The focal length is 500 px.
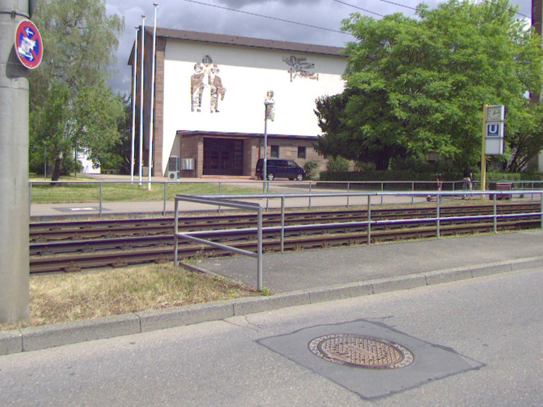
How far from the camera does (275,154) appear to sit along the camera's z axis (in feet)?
166

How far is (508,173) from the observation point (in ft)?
117

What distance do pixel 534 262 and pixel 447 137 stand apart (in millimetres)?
19606

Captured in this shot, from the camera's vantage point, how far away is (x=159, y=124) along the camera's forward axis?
51.2 m

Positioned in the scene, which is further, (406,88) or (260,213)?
(406,88)

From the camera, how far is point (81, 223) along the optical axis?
11.9 metres

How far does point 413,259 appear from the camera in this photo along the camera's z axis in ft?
25.1

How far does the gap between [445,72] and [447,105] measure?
2.00m

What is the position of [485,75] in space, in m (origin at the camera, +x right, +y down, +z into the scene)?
(11.77, -6.93, 29.49)

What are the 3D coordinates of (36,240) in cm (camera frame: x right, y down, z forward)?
(-412, 65, 839)

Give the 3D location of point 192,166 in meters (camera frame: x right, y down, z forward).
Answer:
(-7.50, -3.38, 46.52)

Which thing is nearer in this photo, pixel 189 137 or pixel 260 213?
pixel 260 213

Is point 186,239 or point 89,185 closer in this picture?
point 186,239

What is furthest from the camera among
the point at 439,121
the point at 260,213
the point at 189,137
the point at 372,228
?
the point at 189,137

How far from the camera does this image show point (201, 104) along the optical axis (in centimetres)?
5296

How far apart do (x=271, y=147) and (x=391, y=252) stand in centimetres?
4236

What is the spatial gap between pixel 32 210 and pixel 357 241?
8338 mm

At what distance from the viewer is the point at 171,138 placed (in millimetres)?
51847

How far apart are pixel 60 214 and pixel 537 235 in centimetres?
1101

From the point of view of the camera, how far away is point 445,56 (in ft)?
90.6

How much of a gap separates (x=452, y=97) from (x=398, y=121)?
2.78 m

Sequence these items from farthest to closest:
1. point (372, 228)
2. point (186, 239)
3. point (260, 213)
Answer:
point (260, 213) → point (372, 228) → point (186, 239)

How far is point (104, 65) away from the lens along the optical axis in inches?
1349
